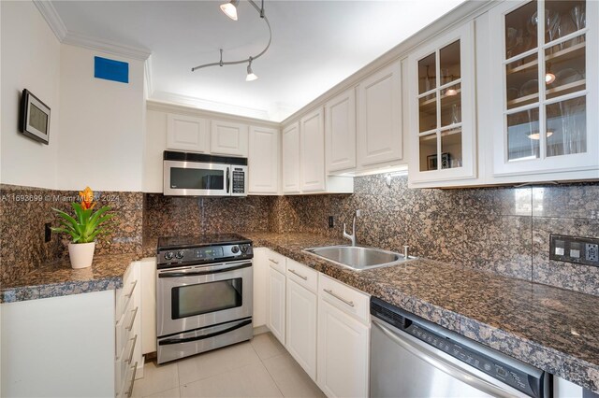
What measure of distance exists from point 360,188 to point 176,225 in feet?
6.63

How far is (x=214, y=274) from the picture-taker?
223 centimetres

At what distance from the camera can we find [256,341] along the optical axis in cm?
245

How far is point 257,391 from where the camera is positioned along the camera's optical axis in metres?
1.81

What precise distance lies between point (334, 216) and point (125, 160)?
1863 mm

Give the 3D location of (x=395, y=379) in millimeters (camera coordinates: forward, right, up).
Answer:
(1128, 421, -795)

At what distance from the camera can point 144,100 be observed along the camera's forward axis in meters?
2.18

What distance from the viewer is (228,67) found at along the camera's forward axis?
2.22m

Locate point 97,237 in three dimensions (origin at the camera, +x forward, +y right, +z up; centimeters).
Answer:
(189, -148, -29)

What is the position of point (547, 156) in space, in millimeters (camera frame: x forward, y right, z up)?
(977, 945, 162)

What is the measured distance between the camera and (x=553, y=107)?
0.98m

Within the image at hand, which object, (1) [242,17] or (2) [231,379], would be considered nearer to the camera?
(1) [242,17]

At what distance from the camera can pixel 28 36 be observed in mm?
1381

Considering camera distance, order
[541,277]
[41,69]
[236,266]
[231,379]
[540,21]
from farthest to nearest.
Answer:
[236,266] > [231,379] > [41,69] > [541,277] > [540,21]

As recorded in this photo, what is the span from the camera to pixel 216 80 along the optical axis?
97.1 inches

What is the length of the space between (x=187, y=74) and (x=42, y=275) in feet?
6.08

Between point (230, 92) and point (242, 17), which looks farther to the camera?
point (230, 92)

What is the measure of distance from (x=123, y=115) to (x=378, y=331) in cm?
226

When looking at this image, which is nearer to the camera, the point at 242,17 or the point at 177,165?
the point at 242,17

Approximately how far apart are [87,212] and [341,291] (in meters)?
1.58

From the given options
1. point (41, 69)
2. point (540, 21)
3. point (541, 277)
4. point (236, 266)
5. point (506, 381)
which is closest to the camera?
point (506, 381)

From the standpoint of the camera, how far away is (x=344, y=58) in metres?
2.08

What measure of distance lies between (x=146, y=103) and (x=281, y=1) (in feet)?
5.25
